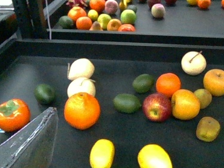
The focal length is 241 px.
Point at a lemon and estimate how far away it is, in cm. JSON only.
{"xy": [155, 162], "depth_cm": 53.3}
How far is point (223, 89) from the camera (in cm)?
77.5
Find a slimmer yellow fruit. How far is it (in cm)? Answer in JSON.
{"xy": [102, 155], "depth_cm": 55.0}
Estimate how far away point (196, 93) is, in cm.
75.1
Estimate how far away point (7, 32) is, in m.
1.055
